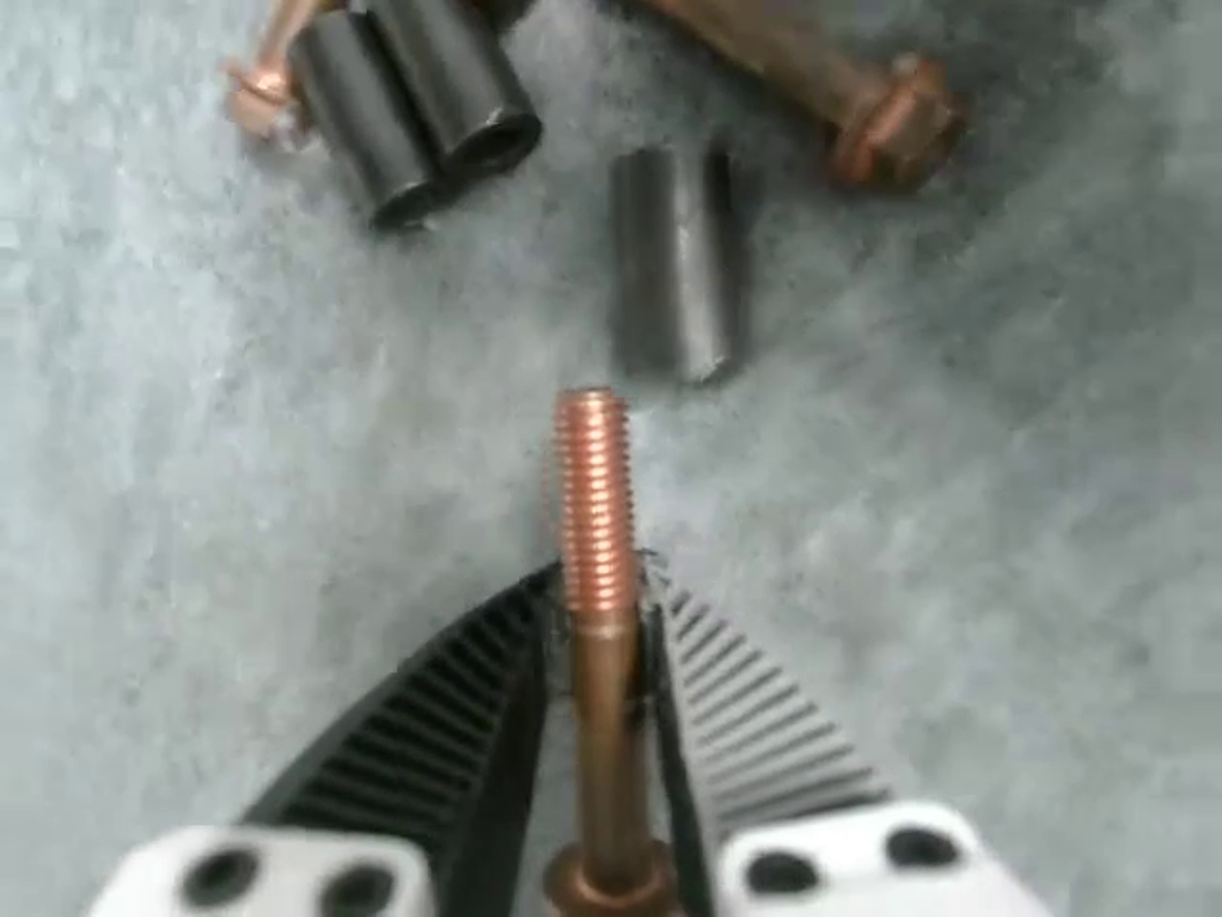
### What is the maximum extent of the lone sleeve at (673, 264)? A rough figure will do.
around 0.03 meters

### how wide would u say the lone sleeve at (673, 264) is
A rough figure will do.
around 0.02 meters

### Camera-to-lone sleeve at (673, 264) range? A rough figure will do.
around 0.12 meters

### how far is it the copper bolt at (594, 478) to the lone sleeve at (673, 264)
A rough figure will do.
around 0.03 meters

### How far is the copper bolt at (594, 478) from where the picture was taken? A rough figure will do.
around 0.11 meters

